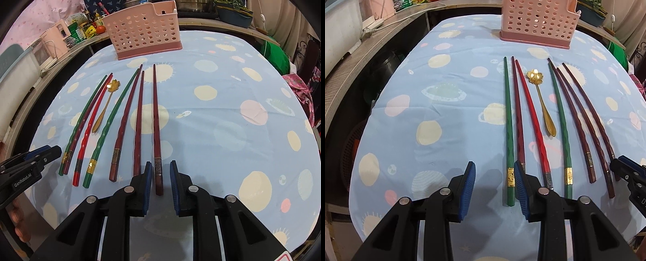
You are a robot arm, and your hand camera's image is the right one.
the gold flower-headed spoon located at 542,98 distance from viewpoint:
189 mm.
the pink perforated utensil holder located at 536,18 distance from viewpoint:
215 mm.
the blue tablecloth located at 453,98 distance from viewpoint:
190 mm.
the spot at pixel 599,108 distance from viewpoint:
181 mm.
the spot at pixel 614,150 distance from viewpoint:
144 mm.
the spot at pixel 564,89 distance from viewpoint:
194 mm.
